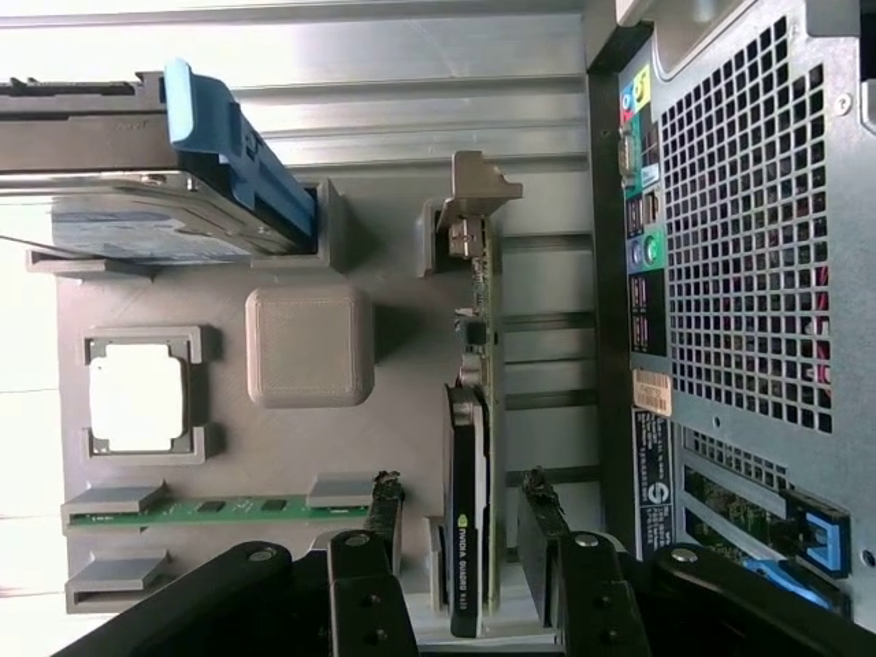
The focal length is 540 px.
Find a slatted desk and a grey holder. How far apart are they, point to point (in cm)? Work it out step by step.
Slatted desk: at (342, 82), depth ≈ 26.8 cm
Grey holder: at (307, 349), depth ≈ 12.6 cm
Gap in the image plane ≈ 13.0 cm
Depth gap = 26.8 − 12.6 = 14.2 cm
Straight-line distance = √(gap in the image plane² + depth gap²) = √(13.0² + 14.2²) = 19.3 cm
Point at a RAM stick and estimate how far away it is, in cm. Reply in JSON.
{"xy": [207, 511], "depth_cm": 24.7}
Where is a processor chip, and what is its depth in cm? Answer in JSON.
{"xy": [137, 396], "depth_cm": 24.7}
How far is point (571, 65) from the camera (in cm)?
26.9
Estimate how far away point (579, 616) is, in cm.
8.0
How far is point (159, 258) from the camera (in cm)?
23.3
